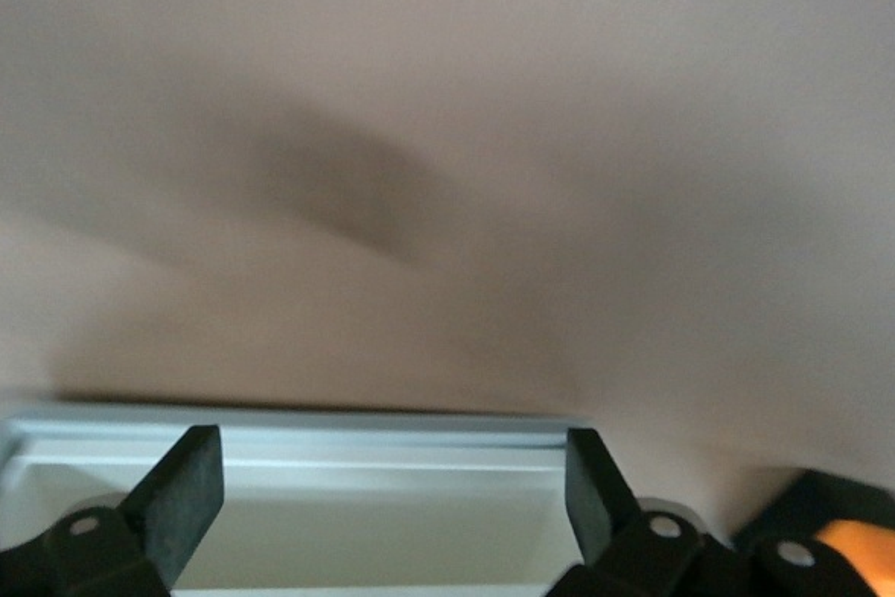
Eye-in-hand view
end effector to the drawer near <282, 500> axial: 10.7 cm
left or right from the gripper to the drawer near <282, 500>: left
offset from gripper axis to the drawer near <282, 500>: 6.0 cm left and 7.1 cm down
